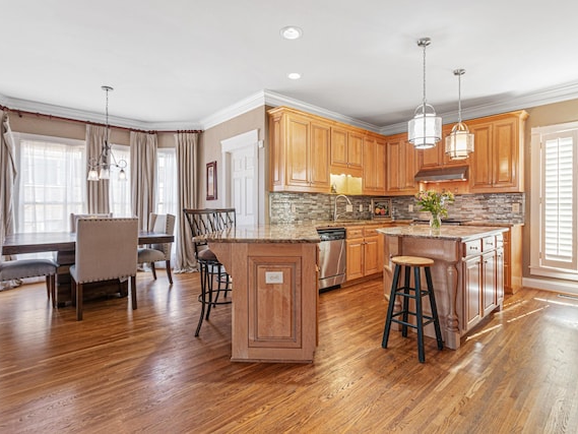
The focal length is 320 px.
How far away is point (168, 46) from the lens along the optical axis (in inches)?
121

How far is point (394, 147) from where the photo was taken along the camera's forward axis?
18.6 feet

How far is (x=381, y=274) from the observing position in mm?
5134

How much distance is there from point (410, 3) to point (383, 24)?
0.31 meters

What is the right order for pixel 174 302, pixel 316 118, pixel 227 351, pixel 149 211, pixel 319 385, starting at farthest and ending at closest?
pixel 149 211 > pixel 316 118 > pixel 174 302 > pixel 227 351 > pixel 319 385

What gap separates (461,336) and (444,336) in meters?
0.19

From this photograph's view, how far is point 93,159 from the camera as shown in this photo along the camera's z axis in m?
5.26

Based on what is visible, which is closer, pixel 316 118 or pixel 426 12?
pixel 426 12

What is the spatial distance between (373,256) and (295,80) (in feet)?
9.04

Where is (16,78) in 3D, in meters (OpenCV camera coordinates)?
(-3.23, -1.64, 3.90)

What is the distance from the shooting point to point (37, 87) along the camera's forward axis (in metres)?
4.18

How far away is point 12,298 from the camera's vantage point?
4.06m

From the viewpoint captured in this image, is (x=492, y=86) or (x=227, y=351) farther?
(x=492, y=86)

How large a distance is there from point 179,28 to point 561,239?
16.7 feet

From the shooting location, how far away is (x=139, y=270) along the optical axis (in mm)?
5690

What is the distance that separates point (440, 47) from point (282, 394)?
3272 mm

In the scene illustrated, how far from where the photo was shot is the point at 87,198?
5.20 metres

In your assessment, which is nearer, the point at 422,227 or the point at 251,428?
the point at 251,428

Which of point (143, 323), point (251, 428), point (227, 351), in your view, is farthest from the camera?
point (143, 323)

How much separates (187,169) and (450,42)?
439 centimetres

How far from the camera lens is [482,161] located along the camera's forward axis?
458cm

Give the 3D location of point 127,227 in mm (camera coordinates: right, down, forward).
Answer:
(-1718, 107, 3477)

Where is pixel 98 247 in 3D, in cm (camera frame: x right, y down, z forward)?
(-193, 31, 331)
